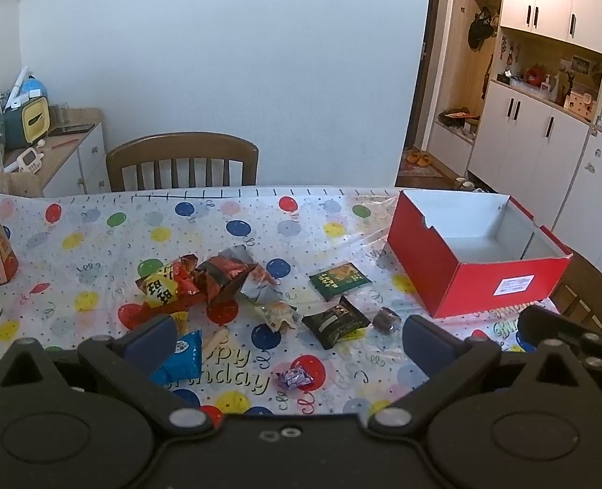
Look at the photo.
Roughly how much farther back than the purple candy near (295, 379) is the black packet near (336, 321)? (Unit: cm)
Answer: 5.8
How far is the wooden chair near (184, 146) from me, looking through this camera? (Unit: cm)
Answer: 93.5
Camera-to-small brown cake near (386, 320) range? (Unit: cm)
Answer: 44.7
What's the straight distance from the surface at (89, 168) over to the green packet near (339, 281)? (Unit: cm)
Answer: 94.4
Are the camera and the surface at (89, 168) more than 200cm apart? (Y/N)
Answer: N
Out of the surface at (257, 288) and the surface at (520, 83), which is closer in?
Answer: surface at (257, 288)
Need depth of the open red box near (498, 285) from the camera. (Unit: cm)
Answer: 46.5
